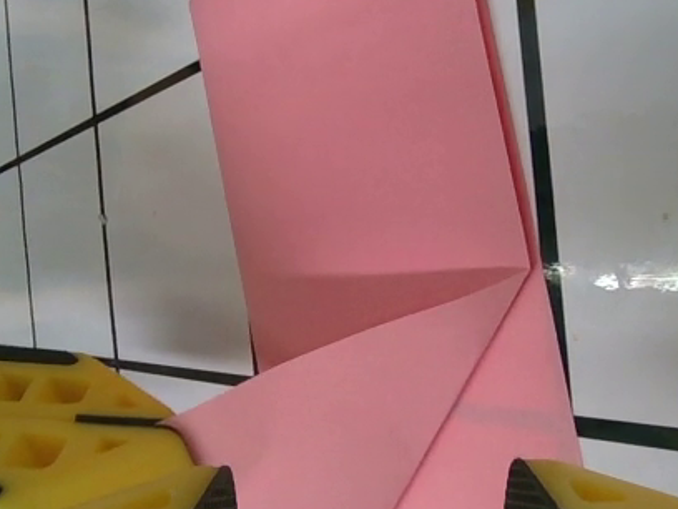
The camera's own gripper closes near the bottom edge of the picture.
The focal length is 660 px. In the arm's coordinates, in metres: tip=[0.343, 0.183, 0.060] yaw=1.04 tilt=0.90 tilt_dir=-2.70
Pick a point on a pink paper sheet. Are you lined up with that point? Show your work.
Pink paper sheet: at (411, 380)
Where the gripper would land if it went straight down: (553, 428)
Offset right in the picture: about -0.035 m
Offset up in the picture: about 0.005 m
Picture right, in the arm's axes = (cos(yaw), sin(yaw)) = (cos(1.04), sin(1.04)) = (0.506, 0.862)
Picture up, in the arm's axes = (-sin(yaw), cos(yaw)) = (-0.862, 0.506)
Move = offset right * picture right + offset up * picture up = -0.035 * (0.506, 0.862) + 0.005 * (-0.862, 0.506) = (-0.022, -0.028) m
New position = tip + move = (0.343, 0.183) + (-0.022, -0.028) = (0.321, 0.155) m
Length of the move = sqrt((-0.022)^2 + (-0.028)^2) = 0.036 m
Lined up (within 0.02 m)? 0.036 >= 0.02, so no
